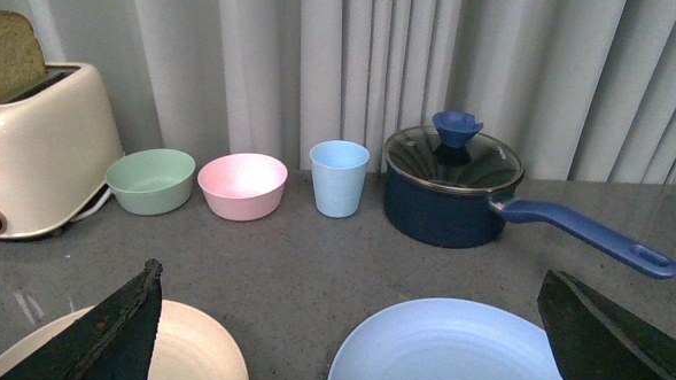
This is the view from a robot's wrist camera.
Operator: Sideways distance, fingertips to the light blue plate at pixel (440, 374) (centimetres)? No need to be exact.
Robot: 10 cm to the right.
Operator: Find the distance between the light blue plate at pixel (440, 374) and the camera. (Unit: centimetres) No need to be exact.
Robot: 39 cm.
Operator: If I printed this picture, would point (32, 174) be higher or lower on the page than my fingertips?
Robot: Higher.
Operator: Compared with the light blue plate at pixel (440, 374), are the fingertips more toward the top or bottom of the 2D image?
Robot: Top.
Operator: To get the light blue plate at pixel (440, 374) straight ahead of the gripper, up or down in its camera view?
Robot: Down.
